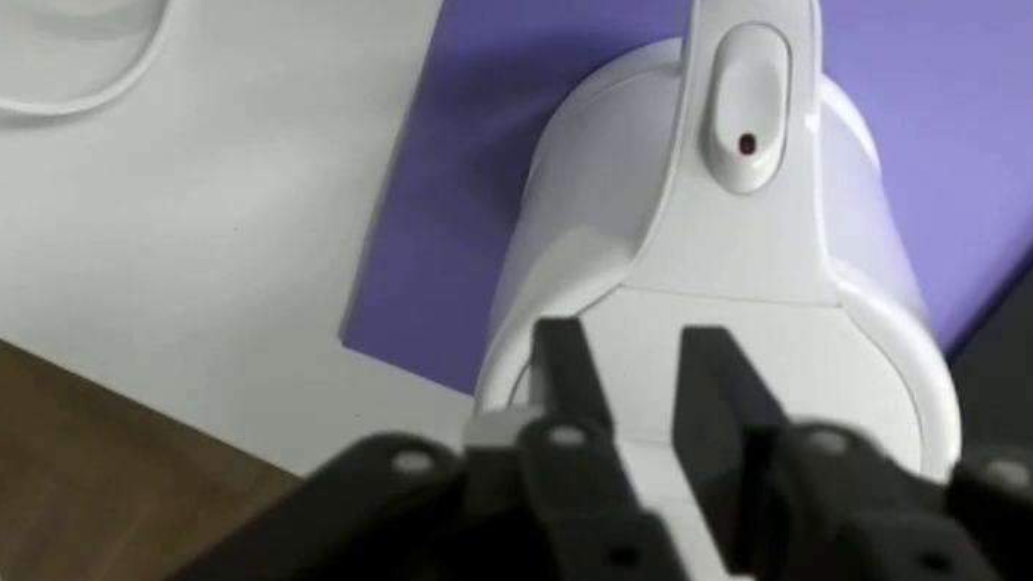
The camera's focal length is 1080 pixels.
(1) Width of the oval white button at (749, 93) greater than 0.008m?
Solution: Yes.
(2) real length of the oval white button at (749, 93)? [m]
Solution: 0.041m.
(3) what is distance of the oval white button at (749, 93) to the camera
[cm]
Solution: 25.2cm.
